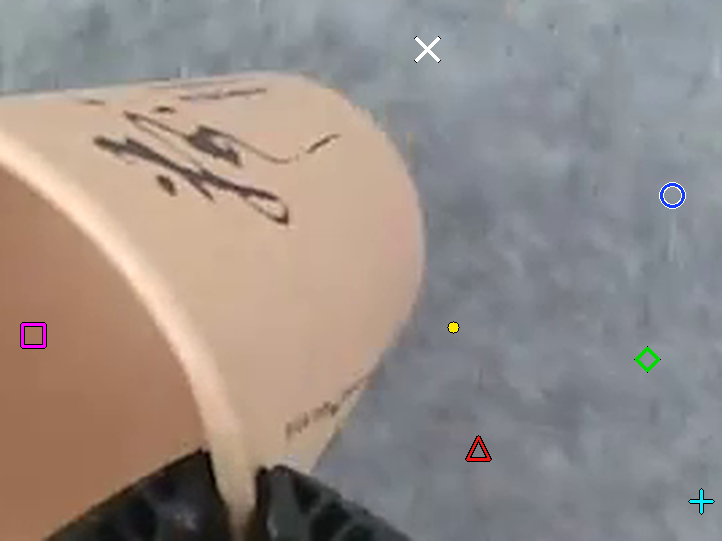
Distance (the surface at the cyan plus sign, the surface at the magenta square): 12.1 centimeters
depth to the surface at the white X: 24.3 centimeters
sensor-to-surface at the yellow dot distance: 22.5 centimeters
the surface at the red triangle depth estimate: 21.9 centimeters
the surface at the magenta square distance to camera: 19.2 centimeters
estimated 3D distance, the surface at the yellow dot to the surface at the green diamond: 3.7 centimeters
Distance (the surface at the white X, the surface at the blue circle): 5.6 centimeters
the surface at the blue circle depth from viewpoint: 23.7 centimeters
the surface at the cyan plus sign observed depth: 22.0 centimeters
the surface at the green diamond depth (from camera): 22.7 centimeters
